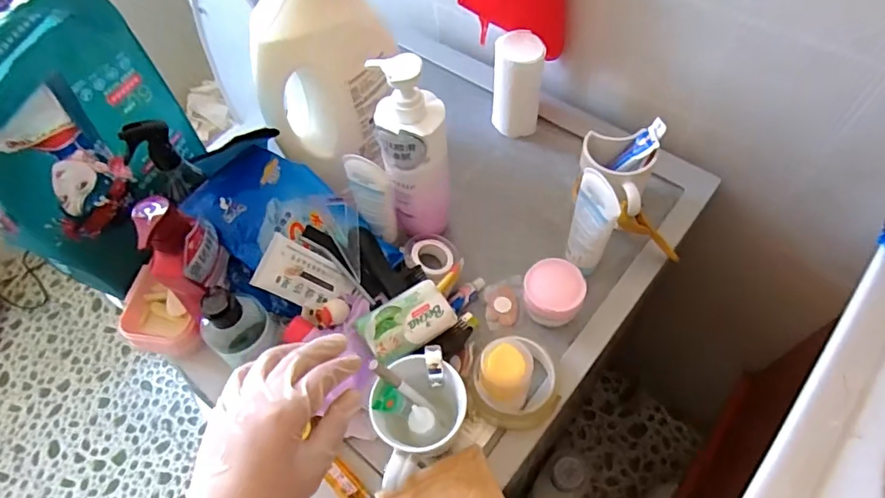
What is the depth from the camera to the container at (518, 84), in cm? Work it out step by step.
Edges: (521, 30), (516, 138)
Physical size parallel to the image plane ≈ 14.6 cm
Size in the image = √((521 − 516)² + (138 − 30)²) = 108 px
Focal length ≈ 520 px
Distance = focal length × physical size ÷ size in the image = 520 × 14.6 ÷ 108 = 70.3 cm
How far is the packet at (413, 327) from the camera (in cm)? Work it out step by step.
Edges: (368, 346), (446, 299)
Physical size parallel to the image plane ≈ 9.0 cm
Size in the image = √((446 − 368)² + (346 − 299)²) = 91 px
Distance = focal length × physical size ÷ size in the image = 520 × 9.0 ÷ 91 = 51.4 cm
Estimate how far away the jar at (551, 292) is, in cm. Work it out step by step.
Edges: (554, 257), (554, 327)
Physical size parallel to the image plane ≈ 7.6 cm
Size in the image = 327 − 257 = 70 px
Distance = focal length × physical size ÷ size in the image = 520 × 7.6 ÷ 70 = 56.5 cm
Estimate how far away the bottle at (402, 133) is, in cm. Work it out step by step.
Edges: (399, 53), (426, 234)
Physical size parallel to the image plane ≈ 19.9 cm
Size in the image = √((426 − 399)² + (234 − 53)²) = 183 px
Distance = focal length × physical size ÷ size in the image = 520 × 19.9 ÷ 183 = 56.5 cm
